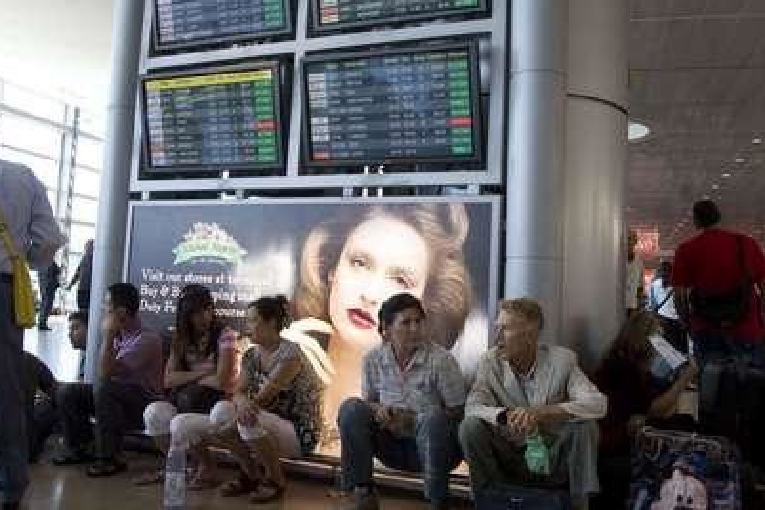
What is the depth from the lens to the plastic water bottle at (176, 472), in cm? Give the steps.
Edges: (175, 444), (175, 508)
Actual span across the view ≈ 29.8 cm
Span in the image = 508 - 444 = 64 px
Focal length ≈ 910 px
Distance = focal length * actual span / span in the image = 910 * 29.8 / 64 = 423.7 cm
